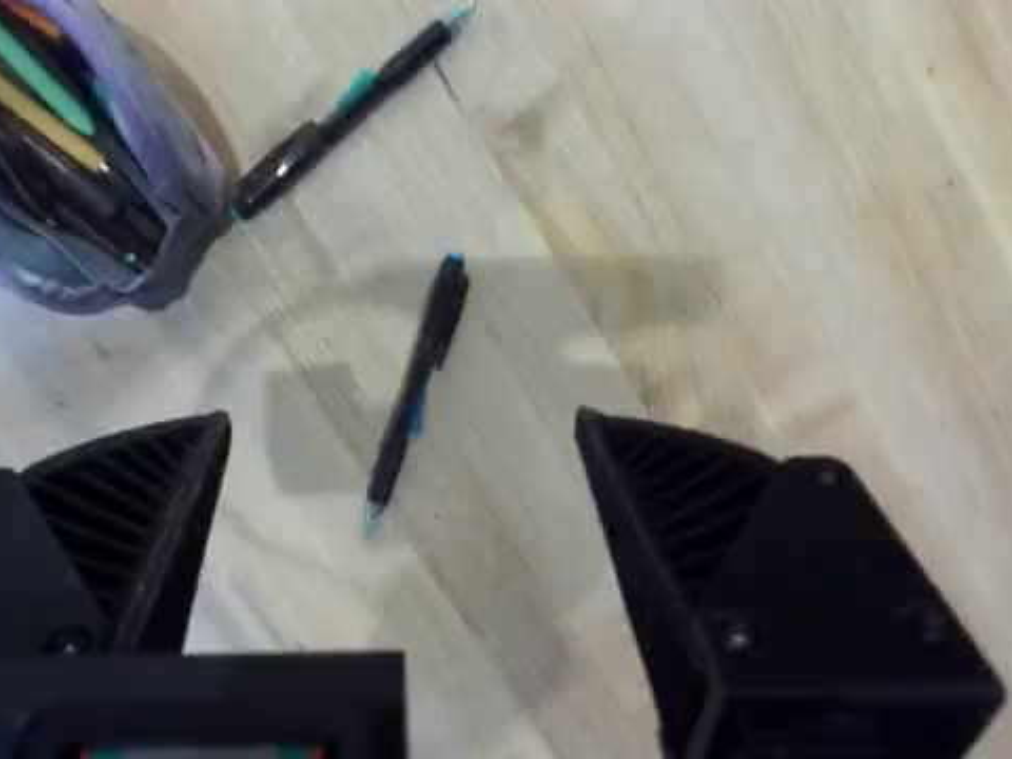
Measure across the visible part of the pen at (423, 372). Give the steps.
Actual size ~ 14.7 cm
Edge pixels: (370, 535), (461, 256)
Size in the image = sqrt((461 - 370)**2 + (535 - 256)**2) = 293 px
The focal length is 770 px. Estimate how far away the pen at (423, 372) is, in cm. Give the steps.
Distance = focal length * actual size / size in the image = 770 * 14.7 / 293 = 38.6 cm
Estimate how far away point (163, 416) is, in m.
0.38
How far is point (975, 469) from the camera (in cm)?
38.7
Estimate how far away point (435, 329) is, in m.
0.37
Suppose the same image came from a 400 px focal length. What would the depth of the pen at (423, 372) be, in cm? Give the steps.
Distance = focal length * actual size / size in the image = 400 * 14.7 / 293 = 20.1 cm
